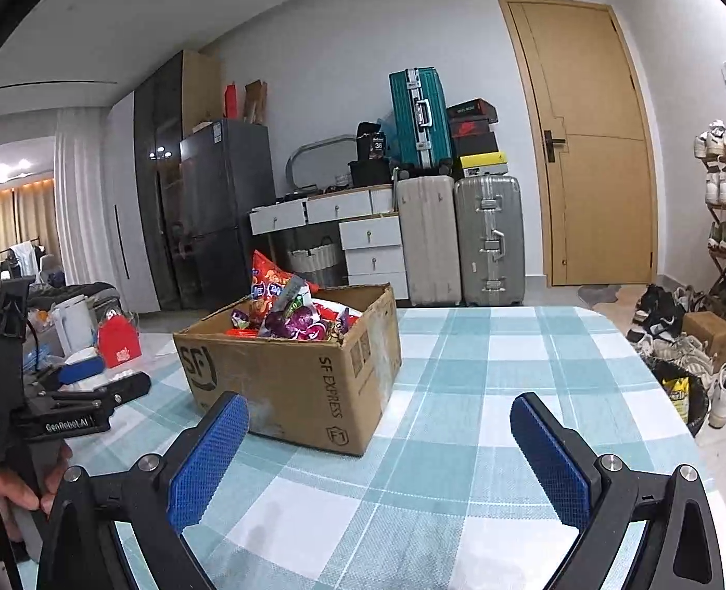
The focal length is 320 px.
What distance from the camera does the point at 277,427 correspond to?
25.5 centimetres

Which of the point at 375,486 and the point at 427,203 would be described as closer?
the point at 375,486

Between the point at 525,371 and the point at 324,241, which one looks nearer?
the point at 525,371

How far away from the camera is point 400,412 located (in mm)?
285

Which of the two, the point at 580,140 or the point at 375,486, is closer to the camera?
the point at 375,486

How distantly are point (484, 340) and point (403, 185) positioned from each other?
148.8cm

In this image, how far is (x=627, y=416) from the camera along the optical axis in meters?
0.193

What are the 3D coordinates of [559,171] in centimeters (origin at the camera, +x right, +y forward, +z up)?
(144.8, 192.0, 93.7)

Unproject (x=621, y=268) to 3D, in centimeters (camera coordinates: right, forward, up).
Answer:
(207.8, 194.4, 23.8)

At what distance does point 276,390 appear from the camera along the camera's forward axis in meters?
0.240

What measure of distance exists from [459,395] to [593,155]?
2.517 m

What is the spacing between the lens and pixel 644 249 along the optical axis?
1.826 meters

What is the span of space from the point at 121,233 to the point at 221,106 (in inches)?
65.64

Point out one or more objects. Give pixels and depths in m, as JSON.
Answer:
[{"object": "blue-and-white checked cloth", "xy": [469, 415], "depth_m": 0.262}, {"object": "open cardboard box", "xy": [292, 379], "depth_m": 0.229}, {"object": "tall red bag", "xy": [271, 277], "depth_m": 0.318}, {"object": "purple packet", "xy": [295, 319], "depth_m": 0.238}]

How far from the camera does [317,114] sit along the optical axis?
2268 millimetres

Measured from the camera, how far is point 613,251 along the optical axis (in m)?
1.937

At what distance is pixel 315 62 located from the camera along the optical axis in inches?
83.70

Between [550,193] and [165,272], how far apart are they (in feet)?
10.977
